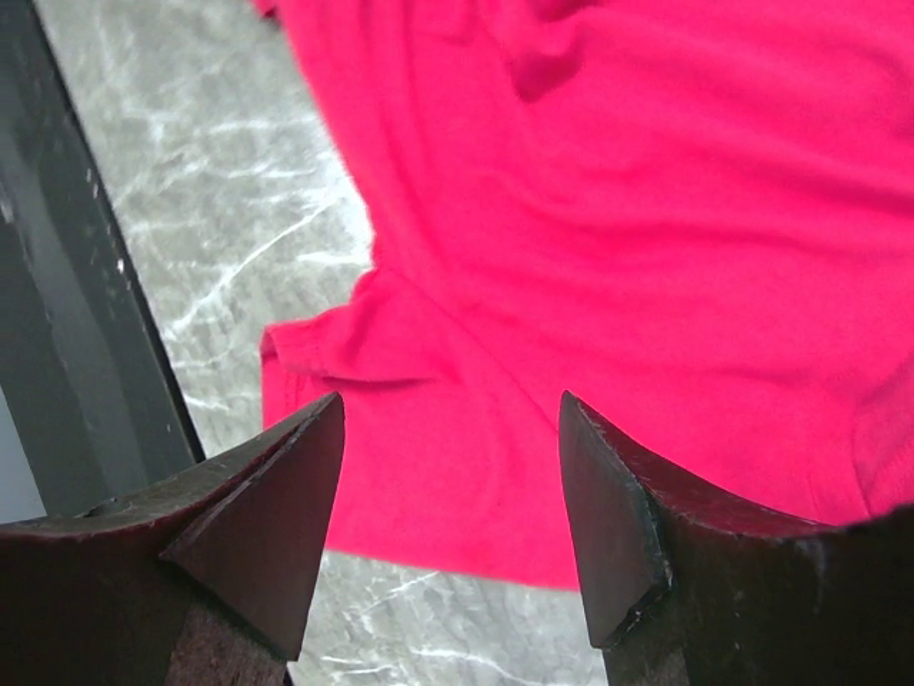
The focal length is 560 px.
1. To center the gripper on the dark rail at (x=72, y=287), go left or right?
left
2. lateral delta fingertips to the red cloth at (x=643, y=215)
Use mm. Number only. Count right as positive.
89
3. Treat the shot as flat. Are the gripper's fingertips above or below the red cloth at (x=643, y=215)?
below
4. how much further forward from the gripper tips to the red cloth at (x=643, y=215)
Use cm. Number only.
14.1
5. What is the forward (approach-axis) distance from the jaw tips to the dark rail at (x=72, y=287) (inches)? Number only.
6.6
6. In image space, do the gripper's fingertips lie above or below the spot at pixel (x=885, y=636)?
above
